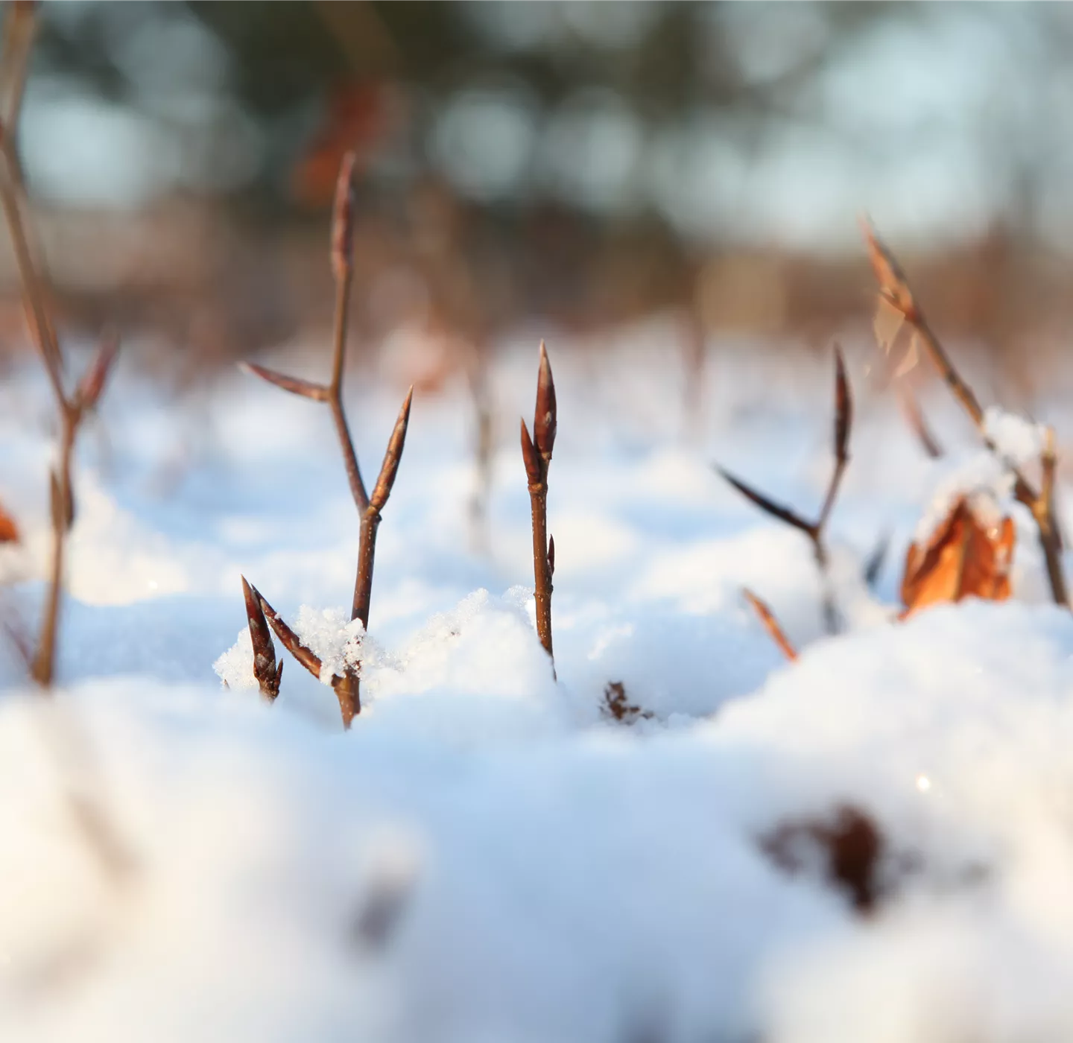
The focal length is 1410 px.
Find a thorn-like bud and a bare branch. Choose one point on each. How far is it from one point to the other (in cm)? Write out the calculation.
Thorn-like bud: at (343, 218), depth ≈ 22.1 cm
Bare branch: at (968, 400), depth ≈ 23.8 cm
Offset in the image plane ≈ 10.6 cm
Depth offset = 23.8 − 22.1 = 1.7 cm
Total distance = √(offset in the image plane² + depth offset²) = √(10.6² + 1.7²) = 10.7 cm
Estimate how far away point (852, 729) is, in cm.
18.1
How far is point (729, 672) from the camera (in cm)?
22.9
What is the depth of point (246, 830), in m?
0.16
